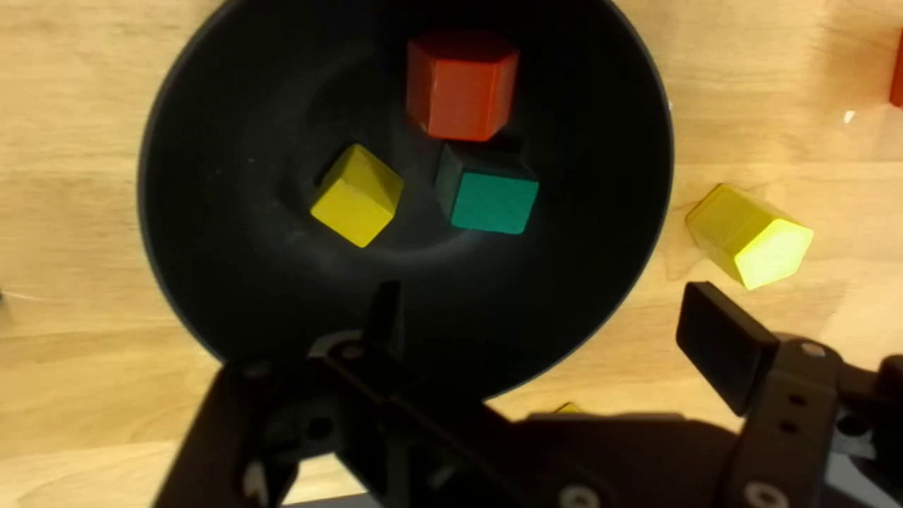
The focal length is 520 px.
How far does the yellow block seen at (358, 200) lie from the point of view of this shot in metres? No need to be exact.
Answer: 0.20 meters
How wide does the red block seen at (461, 91) measure in metres? No need to be exact.
Answer: 0.04 meters
distance from the bowl seen at (226, 177) to the yellow block seen at (358, 200) in metres? No need to be exact.
Answer: 0.05 meters
